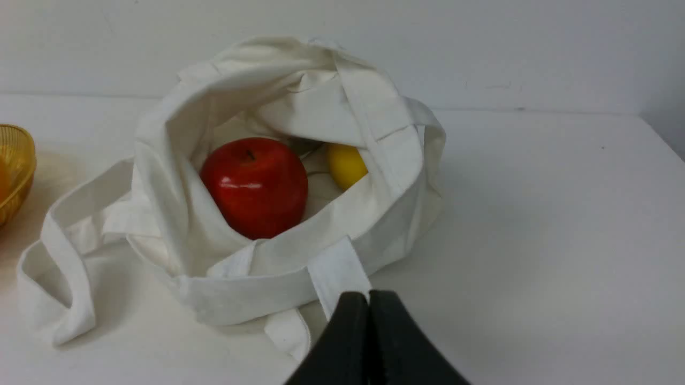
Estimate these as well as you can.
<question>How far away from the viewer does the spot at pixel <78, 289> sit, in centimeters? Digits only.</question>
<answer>30.0</answer>
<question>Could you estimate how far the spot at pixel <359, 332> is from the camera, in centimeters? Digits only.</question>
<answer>9.4</answer>
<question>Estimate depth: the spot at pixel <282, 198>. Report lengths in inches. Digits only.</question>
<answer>13.5</answer>
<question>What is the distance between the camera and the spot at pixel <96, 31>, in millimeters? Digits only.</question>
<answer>559</answer>
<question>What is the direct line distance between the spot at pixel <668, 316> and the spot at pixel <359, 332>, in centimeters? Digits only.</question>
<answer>32.8</answer>
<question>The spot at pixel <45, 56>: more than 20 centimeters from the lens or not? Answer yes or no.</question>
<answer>Yes</answer>
